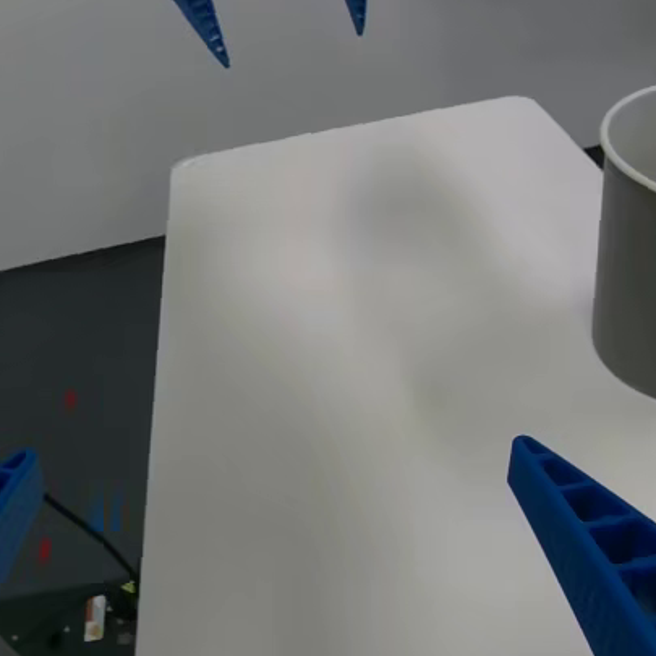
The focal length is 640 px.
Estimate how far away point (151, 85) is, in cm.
178.8
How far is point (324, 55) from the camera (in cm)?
180.4
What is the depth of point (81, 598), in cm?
106.6
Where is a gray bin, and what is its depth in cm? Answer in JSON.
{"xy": [637, 240], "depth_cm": 49.5}
